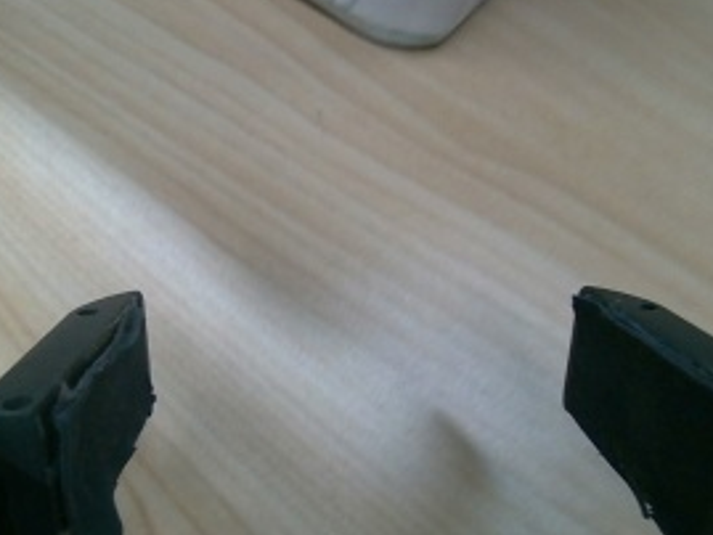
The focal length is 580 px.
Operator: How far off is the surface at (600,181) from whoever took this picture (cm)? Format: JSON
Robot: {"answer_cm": 16.2}
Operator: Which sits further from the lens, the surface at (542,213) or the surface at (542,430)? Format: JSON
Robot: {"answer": "surface at (542,213)"}
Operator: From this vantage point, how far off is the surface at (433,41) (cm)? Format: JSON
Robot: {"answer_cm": 17.0}
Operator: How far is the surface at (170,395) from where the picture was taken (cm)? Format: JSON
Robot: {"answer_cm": 11.2}
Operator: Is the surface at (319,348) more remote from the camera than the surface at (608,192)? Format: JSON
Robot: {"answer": false}
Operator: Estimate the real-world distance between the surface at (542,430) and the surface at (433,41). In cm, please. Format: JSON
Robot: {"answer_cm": 11.1}
